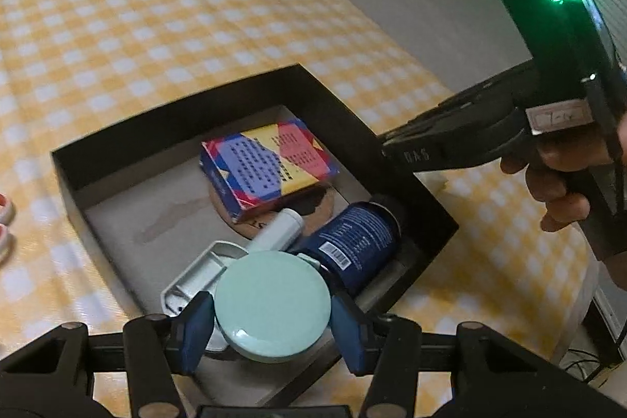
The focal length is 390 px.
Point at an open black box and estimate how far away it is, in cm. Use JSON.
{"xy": [191, 108], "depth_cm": 24.9}
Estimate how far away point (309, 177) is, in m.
0.282
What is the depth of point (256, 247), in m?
0.239
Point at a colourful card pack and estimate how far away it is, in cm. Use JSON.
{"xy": [269, 165], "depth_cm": 27.6}
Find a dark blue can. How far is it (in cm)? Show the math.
Pixel: (354, 242)
Edge pixels: (330, 221), (382, 269)
Size in pixels = √((382 − 330)² + (269 − 221)²) = 71 px
Actual size ≈ 4.6 cm
Depth = focal length × actual size / size in pixels = 390 × 4.6 / 71 = 25.3 cm
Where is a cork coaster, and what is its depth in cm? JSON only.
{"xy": [258, 224], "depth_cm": 27.1}
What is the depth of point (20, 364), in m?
0.073
